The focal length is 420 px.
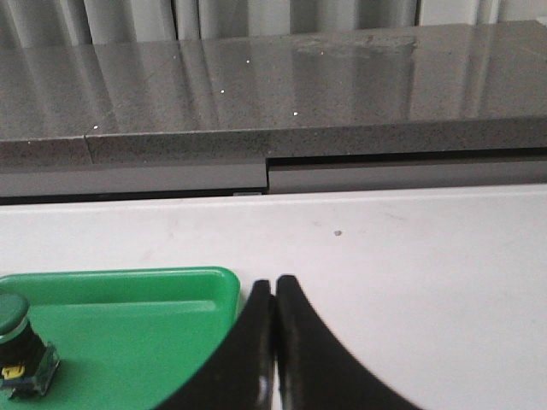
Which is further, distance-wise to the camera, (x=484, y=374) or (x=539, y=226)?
(x=539, y=226)

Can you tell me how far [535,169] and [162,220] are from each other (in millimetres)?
485

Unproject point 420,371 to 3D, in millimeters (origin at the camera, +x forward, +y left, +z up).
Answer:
(330, -116, -137)

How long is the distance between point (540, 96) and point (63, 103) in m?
0.685

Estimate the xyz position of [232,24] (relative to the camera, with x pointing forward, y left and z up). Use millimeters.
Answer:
(1069, 96, 431)

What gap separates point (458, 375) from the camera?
0.325 m

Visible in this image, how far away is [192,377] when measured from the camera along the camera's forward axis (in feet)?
0.228

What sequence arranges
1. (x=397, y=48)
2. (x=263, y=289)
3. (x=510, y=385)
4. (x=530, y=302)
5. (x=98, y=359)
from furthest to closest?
(x=397, y=48)
(x=530, y=302)
(x=98, y=359)
(x=510, y=385)
(x=263, y=289)

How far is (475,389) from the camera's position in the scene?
31.5 centimetres

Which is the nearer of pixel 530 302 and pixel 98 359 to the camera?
pixel 98 359

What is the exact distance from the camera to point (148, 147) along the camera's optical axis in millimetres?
537

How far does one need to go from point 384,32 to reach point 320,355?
1048 millimetres

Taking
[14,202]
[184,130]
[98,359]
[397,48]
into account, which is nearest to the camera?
[98,359]

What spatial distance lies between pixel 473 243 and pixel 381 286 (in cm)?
13.0

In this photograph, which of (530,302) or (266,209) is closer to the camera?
(530,302)

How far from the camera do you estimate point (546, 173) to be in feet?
1.816

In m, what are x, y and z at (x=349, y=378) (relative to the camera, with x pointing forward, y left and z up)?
(0.068, -0.013, -0.029)

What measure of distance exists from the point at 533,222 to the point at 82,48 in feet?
3.353

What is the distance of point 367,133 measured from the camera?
1.699 ft

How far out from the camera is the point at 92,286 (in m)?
0.411

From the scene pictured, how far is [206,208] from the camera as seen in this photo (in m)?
0.553

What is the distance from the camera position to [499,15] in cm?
102.0

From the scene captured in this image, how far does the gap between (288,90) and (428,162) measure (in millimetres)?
237
